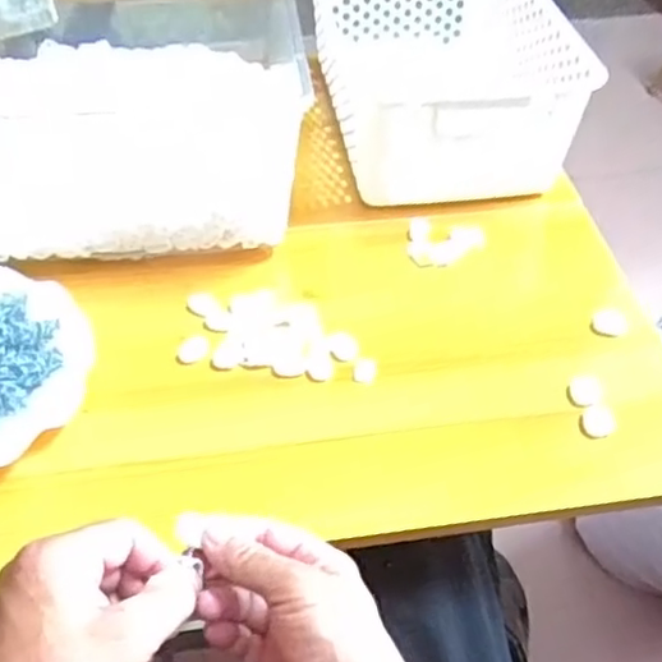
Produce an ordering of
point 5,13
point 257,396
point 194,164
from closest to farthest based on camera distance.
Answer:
1. point 257,396
2. point 194,164
3. point 5,13

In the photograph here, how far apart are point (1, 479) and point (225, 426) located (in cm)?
14.8

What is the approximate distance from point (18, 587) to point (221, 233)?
331 millimetres

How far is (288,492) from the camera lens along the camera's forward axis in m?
0.545

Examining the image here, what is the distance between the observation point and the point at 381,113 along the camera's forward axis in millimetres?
608

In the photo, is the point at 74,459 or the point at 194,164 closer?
the point at 74,459

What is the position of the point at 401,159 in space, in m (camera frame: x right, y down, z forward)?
(0.057, -0.138, 0.635)

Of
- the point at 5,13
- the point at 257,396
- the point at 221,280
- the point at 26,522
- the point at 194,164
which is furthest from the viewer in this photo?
the point at 5,13

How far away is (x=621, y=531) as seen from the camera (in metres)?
0.934

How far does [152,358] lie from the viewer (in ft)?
1.807

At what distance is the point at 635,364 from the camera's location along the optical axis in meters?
0.559

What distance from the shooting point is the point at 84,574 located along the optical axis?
0.348m

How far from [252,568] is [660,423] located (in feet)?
1.047

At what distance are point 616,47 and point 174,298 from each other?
1.617 metres

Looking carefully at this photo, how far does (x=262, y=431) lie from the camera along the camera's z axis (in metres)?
0.550

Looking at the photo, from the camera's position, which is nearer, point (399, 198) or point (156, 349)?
point (156, 349)

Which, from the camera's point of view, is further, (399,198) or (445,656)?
(399,198)

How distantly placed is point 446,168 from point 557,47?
0.481 ft

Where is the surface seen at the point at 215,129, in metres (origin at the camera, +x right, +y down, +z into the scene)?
(-0.105, -0.183, 0.724)

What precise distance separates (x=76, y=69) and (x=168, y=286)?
28.2cm

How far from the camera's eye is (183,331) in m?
0.574

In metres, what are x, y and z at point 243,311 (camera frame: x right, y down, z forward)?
(-0.067, -0.015, 0.592)

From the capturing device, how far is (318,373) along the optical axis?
54.8 cm
